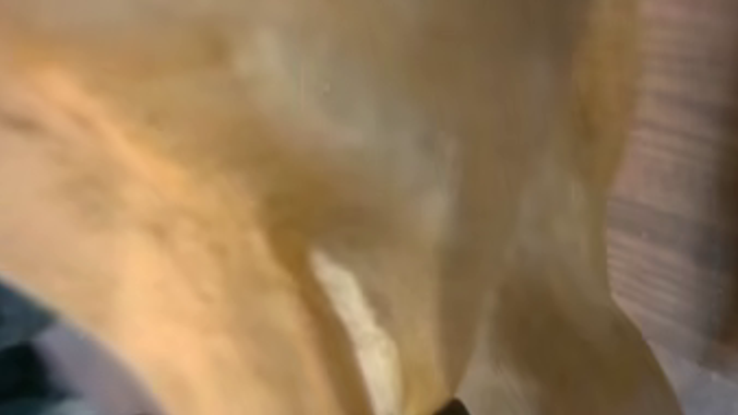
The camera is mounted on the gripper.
the surface at (656, 138) to the surface at (605, 212) straight line:
2.9 centimetres.
estimated 3D distance, the surface at (658, 36) to the surface at (736, 60):
2.4 centimetres.
camera depth of the surface at (605, 212):
22.0 centimetres.
the surface at (706, 38) camera distance:
18.6 centimetres.
3D distance between the surface at (647, 134) and the surface at (706, 38):
3.2 centimetres.
depth of the surface at (736, 60):
18.1 centimetres.
